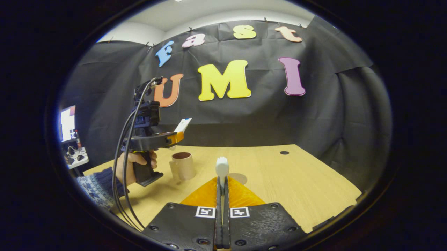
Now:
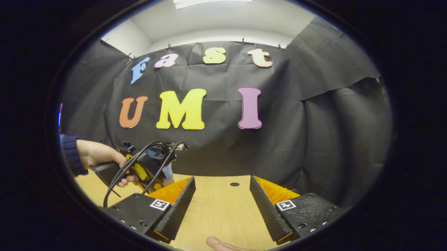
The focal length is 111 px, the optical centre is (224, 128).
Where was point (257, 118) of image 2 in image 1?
[301, 85]
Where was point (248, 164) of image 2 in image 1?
[295, 131]
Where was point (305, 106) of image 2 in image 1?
[339, 78]
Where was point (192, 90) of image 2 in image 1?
[232, 62]
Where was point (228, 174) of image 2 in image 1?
[276, 143]
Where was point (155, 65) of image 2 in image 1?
[183, 45]
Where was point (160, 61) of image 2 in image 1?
[187, 42]
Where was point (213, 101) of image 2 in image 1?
[256, 70]
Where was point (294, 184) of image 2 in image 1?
[333, 156]
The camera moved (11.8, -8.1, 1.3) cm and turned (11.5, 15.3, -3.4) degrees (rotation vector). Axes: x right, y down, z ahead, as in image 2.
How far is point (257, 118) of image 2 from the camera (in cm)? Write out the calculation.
Match in image 1: (301, 85)
Lens distortion: too large to triangulate
Depth by eye ≈ 65.5 cm
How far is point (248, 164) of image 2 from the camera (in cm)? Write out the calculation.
Match in image 1: (295, 131)
Lens distortion: too large to triangulate
Depth by eye ≈ 66.9 cm
